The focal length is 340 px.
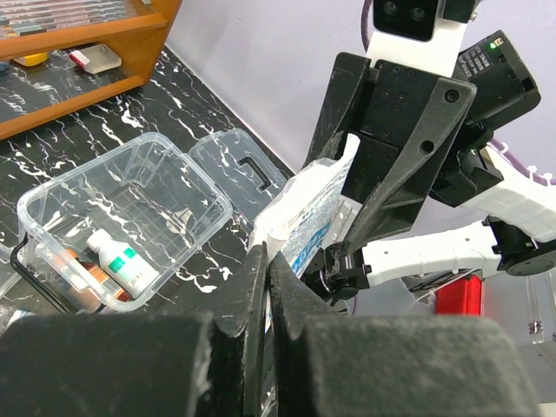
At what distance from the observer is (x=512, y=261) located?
474mm

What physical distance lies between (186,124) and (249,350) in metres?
0.682

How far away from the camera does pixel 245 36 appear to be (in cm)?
73.3

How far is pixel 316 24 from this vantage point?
662 millimetres

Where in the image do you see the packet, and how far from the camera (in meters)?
(314,208), 0.163 meters

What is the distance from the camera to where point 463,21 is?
0.199m

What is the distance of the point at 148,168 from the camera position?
21.25 inches

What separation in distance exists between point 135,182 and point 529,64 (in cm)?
68.2

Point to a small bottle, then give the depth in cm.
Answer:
[122,265], 43.8 cm

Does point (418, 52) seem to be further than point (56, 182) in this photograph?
No

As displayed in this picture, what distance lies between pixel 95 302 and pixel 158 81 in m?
0.485

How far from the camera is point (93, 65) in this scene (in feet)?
1.962

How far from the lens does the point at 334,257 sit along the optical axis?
1.883 ft

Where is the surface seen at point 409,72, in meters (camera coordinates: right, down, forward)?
(0.087, -0.087, 0.213)

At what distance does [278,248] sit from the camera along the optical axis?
138mm

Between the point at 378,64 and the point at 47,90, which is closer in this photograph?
the point at 378,64

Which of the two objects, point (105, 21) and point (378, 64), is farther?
point (105, 21)

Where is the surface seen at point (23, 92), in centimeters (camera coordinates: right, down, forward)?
(-38.5, -18.3, 52.0)

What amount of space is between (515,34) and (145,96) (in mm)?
657
